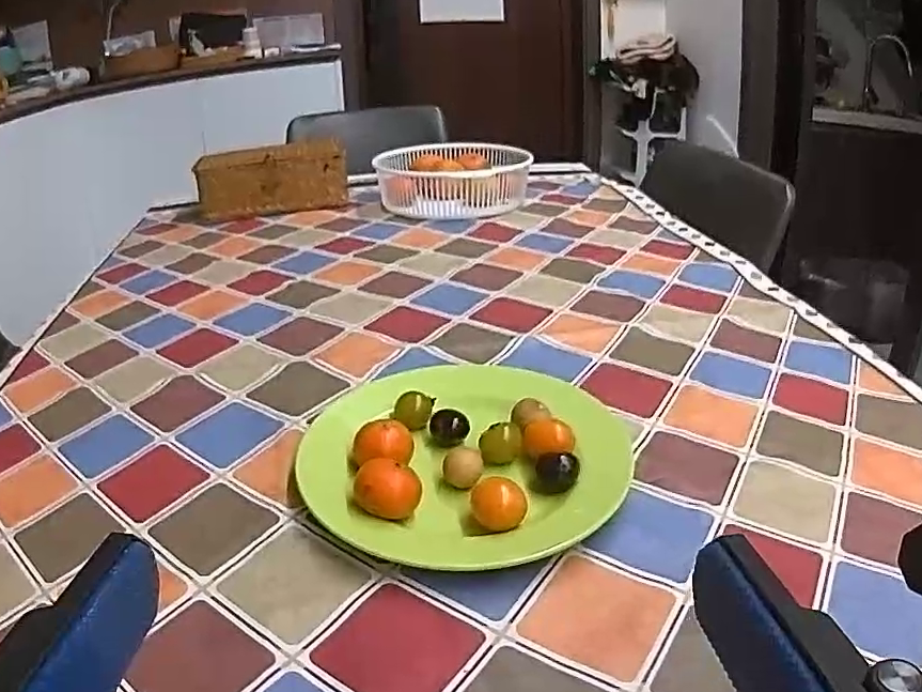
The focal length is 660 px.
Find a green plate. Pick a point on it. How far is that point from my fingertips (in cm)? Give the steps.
Where the fingertips would meet: at (424, 524), depth ≈ 13.1 cm
Green plate: at (541, 536), depth ≈ 35.6 cm
Forward = object depth - fingertip depth = 35.6 - 13.1 = 22.5 cm
Right of the fingertips ≈ 6.5 cm
Down from the fingertips ≈ 6.8 cm
Straight-line distance = √(forward² + right² + down²) = √(22.5² + 6.5² + 6.8²) = 24.4 cm
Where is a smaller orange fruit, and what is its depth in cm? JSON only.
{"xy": [548, 436], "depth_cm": 42.3}
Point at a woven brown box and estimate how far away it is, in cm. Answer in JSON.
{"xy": [270, 178], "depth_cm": 104.2}
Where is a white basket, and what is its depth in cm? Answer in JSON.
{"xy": [452, 183], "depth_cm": 95.0}
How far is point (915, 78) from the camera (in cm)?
229.9
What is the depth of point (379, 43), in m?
2.338
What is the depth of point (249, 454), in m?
0.468
